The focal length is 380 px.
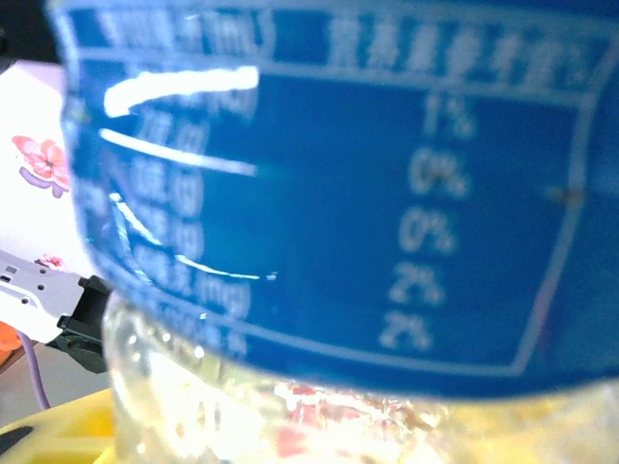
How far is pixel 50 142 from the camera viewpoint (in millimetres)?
568

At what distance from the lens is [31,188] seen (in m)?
0.593

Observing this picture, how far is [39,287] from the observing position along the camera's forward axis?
386 mm

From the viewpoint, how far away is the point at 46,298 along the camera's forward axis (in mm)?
379

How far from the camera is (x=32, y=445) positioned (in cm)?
5.9

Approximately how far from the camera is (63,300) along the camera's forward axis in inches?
15.24

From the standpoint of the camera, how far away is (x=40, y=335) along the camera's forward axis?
0.380 metres
